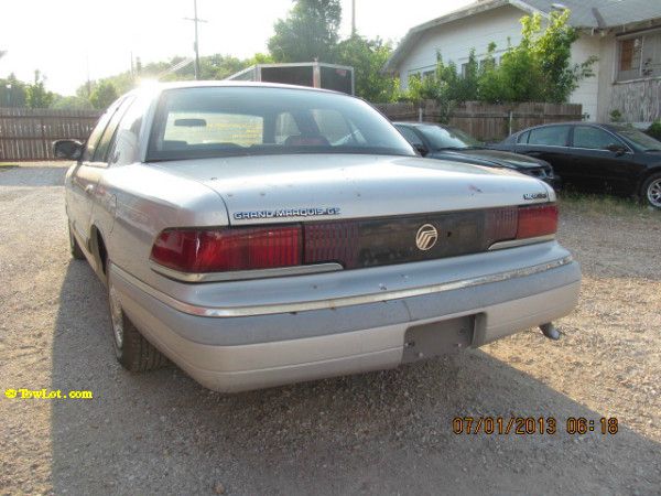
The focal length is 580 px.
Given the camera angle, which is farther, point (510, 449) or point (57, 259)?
point (57, 259)

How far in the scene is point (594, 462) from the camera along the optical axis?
2523 mm

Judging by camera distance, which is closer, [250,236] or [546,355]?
[250,236]

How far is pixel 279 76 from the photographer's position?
1588cm

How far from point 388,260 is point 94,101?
5951cm

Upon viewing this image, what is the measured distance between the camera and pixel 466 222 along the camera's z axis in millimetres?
2592

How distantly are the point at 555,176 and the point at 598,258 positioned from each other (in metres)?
3.02

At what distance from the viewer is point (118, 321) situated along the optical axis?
10.5ft

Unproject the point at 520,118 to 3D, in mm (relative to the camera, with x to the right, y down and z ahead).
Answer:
(5177, -3526, 15844)

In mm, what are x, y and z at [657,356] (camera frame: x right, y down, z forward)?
(1990, 661, 3543)

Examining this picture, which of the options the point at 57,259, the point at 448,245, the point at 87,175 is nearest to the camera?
the point at 448,245

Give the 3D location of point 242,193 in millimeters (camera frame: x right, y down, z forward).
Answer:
(-331, -206, 2197)

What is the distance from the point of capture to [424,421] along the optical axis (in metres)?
2.83

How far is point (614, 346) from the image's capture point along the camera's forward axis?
369 cm

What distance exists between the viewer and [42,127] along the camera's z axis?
19328mm

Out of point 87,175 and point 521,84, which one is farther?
point 521,84

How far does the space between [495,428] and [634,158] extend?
7.81m

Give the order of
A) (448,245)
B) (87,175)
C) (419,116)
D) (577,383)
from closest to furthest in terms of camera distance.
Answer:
(448,245) → (577,383) → (87,175) → (419,116)

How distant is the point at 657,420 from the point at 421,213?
162 cm

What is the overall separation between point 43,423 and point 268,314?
1.48 metres

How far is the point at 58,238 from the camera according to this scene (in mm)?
7012

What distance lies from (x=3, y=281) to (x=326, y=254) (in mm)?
4101

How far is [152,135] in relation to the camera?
9.89ft
